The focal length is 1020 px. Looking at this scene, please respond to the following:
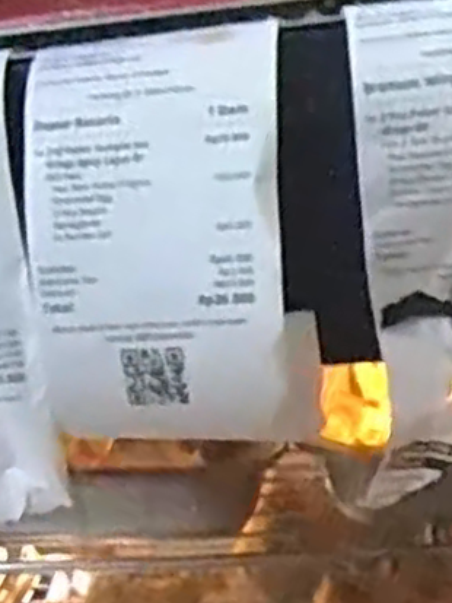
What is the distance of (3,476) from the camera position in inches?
14.39

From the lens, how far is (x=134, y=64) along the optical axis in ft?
1.08

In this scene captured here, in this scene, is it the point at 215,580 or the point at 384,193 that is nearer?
the point at 384,193

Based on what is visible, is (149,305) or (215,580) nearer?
(149,305)

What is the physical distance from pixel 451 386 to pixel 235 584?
344mm

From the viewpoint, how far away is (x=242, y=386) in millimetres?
318

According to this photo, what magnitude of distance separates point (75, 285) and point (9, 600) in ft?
1.39

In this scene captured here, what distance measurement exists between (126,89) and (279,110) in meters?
0.05

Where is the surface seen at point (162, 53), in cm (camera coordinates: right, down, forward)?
(-2.0, -7.8, 33.1)

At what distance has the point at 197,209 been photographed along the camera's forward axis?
12.25 inches

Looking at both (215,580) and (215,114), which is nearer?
(215,114)

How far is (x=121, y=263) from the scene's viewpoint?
317 mm

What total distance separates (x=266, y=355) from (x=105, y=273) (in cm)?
5.6

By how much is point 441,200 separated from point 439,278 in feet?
0.10

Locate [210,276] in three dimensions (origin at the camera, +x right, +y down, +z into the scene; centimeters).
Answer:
(-0.5, -0.7, 31.2)

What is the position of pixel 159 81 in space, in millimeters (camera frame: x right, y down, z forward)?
(-21, -68, 323)

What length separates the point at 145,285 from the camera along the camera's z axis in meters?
0.32

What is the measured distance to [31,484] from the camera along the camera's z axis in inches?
14.22

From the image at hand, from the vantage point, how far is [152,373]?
1.052 feet

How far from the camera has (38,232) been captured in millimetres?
319

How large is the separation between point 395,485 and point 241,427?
7.0 centimetres
